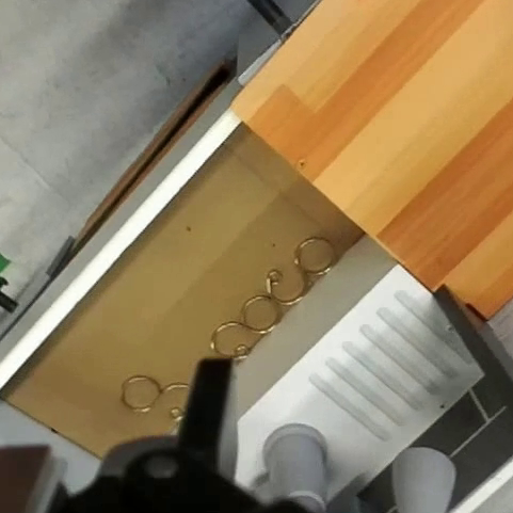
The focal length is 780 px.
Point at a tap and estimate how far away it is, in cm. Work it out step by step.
Pixel: (425, 484)
Edge pixels: (396, 507), (448, 507)
Apparent size = 448 - 396 = 52 px
Physical size ~ 3.7 cm
Depth = focal length * physical size / apparent size = 780 * 3.7 / 52 = 55.5 cm
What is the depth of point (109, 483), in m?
0.115
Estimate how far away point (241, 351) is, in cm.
71.7
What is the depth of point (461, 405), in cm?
62.2
